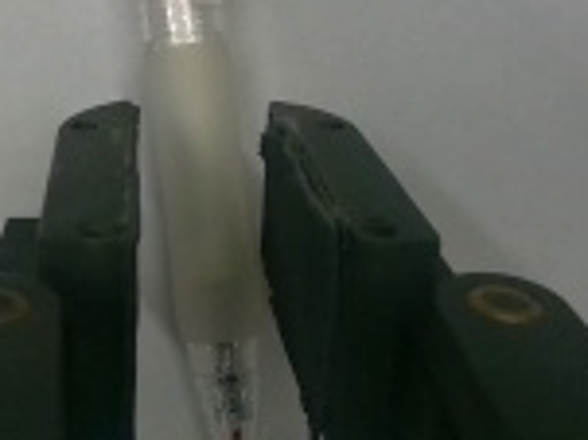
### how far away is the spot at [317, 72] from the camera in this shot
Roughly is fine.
12 centimeters

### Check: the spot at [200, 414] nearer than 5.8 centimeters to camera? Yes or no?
no

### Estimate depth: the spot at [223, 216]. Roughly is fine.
10 centimeters

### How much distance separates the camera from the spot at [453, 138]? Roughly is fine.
12 centimeters

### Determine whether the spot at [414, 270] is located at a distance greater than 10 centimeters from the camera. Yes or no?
no

